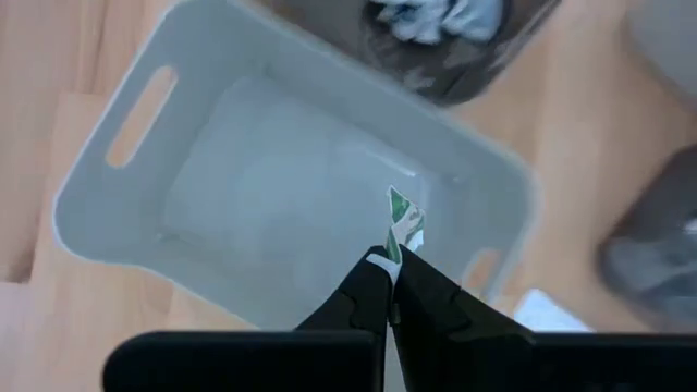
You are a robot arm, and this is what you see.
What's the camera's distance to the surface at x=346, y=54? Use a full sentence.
Looking through the camera, the surface at x=346, y=54 is about 23.8 centimetres away.
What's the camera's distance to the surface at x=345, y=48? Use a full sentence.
Looking through the camera, the surface at x=345, y=48 is about 24.1 centimetres away.
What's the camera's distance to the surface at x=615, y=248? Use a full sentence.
Looking through the camera, the surface at x=615, y=248 is about 23.0 centimetres away.
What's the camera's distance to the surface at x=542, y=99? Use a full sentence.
Looking through the camera, the surface at x=542, y=99 is about 24.8 centimetres away.
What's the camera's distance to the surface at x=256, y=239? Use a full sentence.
Looking through the camera, the surface at x=256, y=239 is about 23.5 centimetres away.
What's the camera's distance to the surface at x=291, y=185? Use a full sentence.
Looking through the camera, the surface at x=291, y=185 is about 23.7 centimetres away.
